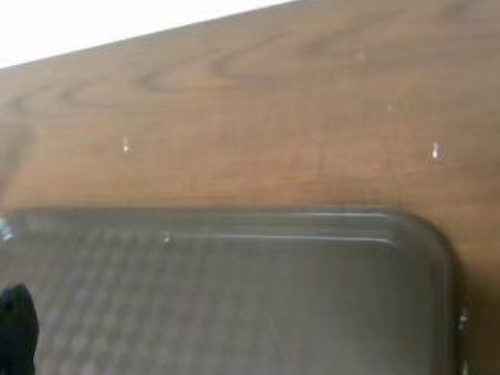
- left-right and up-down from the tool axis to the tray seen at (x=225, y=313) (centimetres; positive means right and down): (-2.6, 16.4)
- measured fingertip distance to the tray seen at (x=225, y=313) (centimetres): 24.2
